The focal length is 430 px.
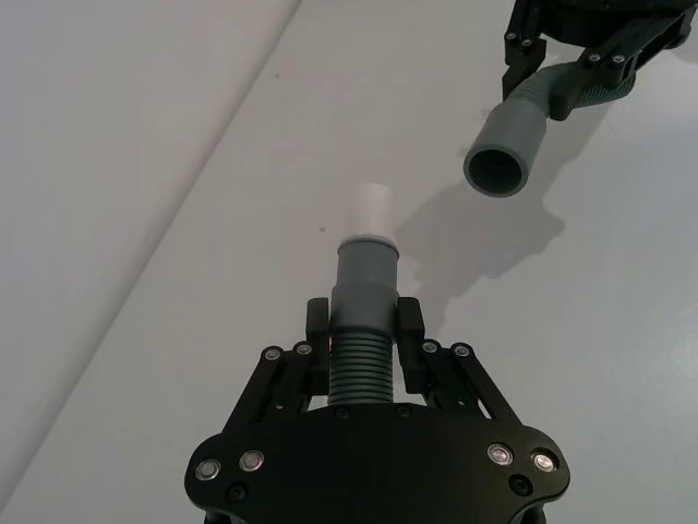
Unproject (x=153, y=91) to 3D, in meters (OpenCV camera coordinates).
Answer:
(-0.183, -0.162, 0.401)

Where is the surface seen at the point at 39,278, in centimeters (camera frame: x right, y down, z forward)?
(-23.1, 1.1, 31.9)

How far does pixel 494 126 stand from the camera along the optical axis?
18.7cm

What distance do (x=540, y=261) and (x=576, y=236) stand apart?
0.036 m

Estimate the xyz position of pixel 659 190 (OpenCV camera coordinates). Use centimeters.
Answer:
(23.0, -5.4, 31.3)

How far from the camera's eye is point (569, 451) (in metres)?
0.209

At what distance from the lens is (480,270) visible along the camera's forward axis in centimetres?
29.1

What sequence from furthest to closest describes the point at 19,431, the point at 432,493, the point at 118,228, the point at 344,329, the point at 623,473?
the point at 118,228
the point at 19,431
the point at 623,473
the point at 344,329
the point at 432,493

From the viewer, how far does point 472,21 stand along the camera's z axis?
1.751 feet

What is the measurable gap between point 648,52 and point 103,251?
39.9cm

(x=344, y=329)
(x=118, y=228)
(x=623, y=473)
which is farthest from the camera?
(x=118, y=228)

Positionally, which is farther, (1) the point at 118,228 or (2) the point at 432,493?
(1) the point at 118,228

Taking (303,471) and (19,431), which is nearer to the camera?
(303,471)

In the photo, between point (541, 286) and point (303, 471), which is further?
point (541, 286)

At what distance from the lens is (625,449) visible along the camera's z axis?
0.677 ft

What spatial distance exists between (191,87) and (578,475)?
46.2cm

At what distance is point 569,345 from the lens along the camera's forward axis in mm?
246

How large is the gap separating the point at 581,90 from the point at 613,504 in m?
0.192

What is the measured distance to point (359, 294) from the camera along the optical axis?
152 mm

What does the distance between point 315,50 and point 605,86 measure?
43.7 cm

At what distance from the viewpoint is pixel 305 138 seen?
1.422 ft

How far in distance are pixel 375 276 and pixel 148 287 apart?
23.8 centimetres

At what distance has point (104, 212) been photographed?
0.367 meters
